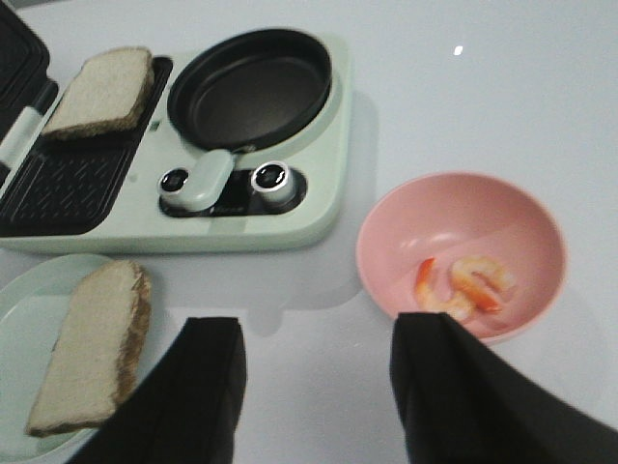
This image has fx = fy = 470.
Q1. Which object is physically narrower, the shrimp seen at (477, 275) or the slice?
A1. shrimp

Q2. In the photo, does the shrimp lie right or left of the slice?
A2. right

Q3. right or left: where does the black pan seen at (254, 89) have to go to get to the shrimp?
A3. right

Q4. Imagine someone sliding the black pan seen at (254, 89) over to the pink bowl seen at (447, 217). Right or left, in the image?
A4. right

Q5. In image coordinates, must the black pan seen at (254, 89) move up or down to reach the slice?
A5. down

